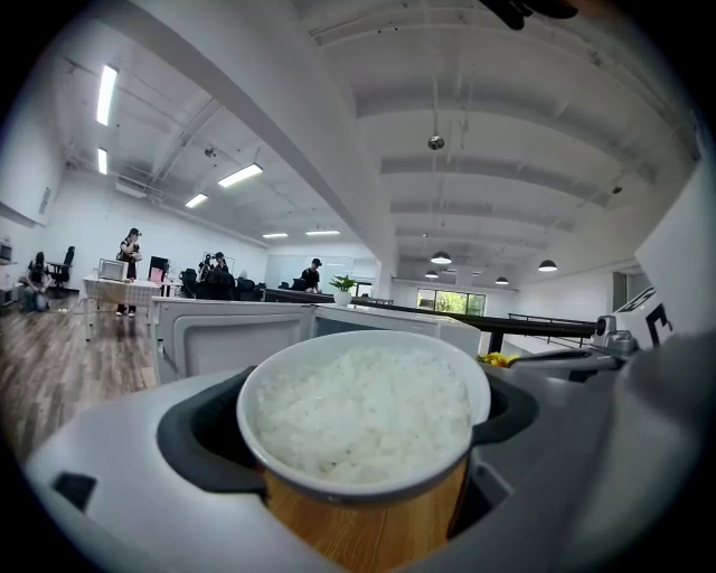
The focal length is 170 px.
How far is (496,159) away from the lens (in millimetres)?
2224

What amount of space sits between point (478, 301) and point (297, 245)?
280.95 inches

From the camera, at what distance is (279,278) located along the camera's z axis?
18.623ft

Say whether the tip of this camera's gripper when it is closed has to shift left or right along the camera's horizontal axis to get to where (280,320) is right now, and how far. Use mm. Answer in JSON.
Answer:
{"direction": "left", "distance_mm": 189}

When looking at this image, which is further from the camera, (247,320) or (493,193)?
(493,193)

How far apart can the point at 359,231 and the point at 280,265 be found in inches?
156.92

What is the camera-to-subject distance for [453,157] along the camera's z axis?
2.532 metres

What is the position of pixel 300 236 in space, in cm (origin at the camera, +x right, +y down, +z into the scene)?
(-212.0, -173.8, 580.0)

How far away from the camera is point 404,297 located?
21.146 feet

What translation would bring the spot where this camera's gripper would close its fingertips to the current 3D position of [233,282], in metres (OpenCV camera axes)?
(-1.425, -0.077, 1.538)

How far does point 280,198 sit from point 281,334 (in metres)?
4.719

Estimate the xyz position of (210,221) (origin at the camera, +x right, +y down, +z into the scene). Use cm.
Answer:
(-441.5, -190.1, 390.1)

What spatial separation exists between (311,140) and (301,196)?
2.937m

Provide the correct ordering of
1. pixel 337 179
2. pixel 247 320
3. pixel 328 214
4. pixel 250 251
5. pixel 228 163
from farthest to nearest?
pixel 250 251 > pixel 328 214 > pixel 228 163 > pixel 337 179 > pixel 247 320

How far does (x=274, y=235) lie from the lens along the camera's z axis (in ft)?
18.107

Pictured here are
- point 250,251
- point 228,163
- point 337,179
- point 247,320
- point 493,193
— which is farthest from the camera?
point 250,251

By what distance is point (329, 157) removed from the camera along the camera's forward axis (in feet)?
5.176

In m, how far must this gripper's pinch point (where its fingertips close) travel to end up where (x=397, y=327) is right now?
0.311

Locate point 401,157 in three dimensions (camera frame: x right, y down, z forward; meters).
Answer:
(0.837, -2.544, 2.847)

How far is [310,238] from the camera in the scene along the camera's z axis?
5732 millimetres

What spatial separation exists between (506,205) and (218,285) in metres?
5.964

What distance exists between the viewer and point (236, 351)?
268mm

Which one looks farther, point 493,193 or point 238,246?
point 238,246

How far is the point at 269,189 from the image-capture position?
356.8 cm

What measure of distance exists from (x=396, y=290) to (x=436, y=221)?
3.015 meters

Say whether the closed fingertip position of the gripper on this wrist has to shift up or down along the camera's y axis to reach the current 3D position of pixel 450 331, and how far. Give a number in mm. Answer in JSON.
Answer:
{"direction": "down", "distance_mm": 52}

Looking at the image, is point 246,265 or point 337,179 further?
point 246,265
